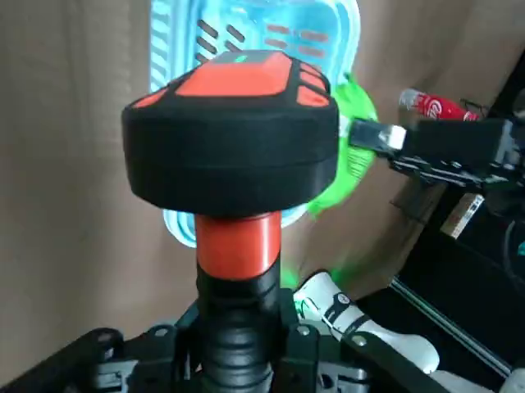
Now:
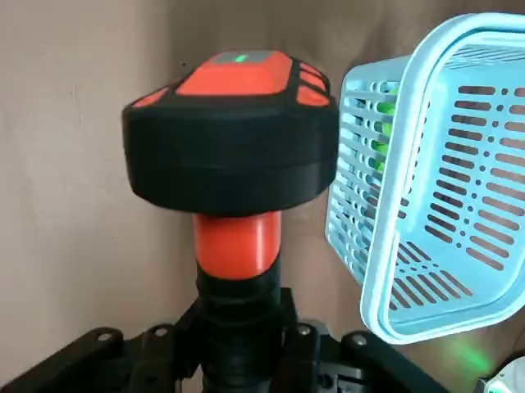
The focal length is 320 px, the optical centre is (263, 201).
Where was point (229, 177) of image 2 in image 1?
moved
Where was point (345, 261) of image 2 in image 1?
hidden
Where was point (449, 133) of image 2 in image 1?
hidden
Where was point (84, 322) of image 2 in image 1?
out of view
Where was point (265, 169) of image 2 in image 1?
moved
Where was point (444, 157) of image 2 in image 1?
hidden
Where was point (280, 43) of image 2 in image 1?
out of view
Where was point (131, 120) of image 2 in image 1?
on the gripper
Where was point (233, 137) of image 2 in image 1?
moved
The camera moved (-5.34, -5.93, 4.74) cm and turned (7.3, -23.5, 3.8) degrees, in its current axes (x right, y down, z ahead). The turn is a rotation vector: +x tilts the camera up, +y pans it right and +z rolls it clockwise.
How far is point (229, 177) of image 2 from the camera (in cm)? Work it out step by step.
Match in image 1: it moved, so can't triangulate
Depth ≈ 8.1 cm
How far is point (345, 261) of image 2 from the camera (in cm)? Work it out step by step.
Match in image 1: hidden, so can't triangulate
Depth ≈ 41.0 cm
